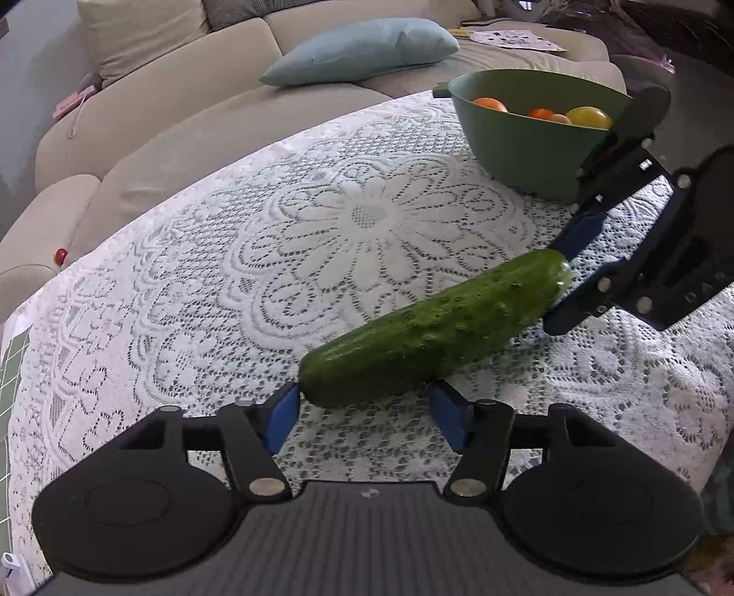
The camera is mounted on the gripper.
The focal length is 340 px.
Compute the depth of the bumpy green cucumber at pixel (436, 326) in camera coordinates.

About 14.4 centimeters.

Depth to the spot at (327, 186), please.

About 32.3 centimeters.

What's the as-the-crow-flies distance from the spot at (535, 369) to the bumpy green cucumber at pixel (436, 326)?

About 6.7 centimeters.

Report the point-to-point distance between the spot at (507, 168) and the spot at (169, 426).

About 27.0 centimeters.

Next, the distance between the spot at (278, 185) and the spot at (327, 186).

About 6.7 centimeters.

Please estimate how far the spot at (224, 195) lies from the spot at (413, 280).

About 27.8 centimeters.

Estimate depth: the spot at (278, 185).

About 35.2 centimeters.

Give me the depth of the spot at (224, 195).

About 37.1 centimeters.

